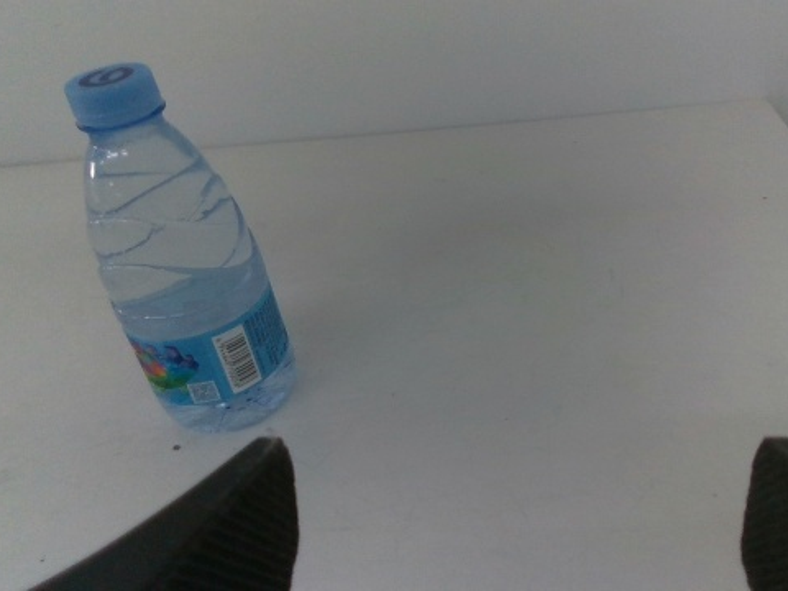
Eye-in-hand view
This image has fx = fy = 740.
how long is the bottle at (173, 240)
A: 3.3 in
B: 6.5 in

B

